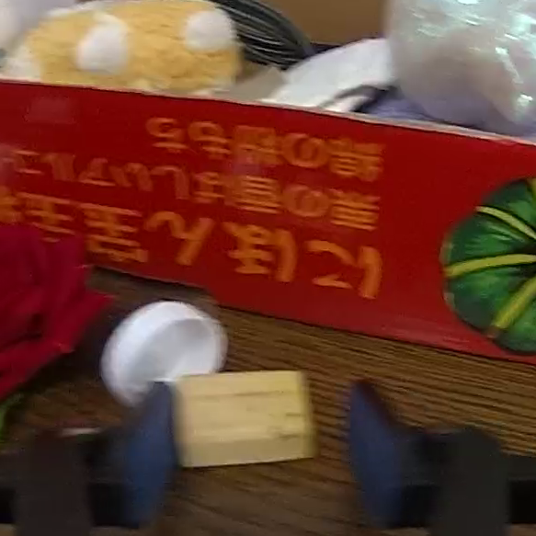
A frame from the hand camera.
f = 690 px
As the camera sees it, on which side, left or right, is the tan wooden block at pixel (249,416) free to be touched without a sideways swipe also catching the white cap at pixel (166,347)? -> right
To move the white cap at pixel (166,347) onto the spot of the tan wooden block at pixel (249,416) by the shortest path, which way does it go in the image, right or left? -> right
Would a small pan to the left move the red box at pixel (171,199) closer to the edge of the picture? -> no
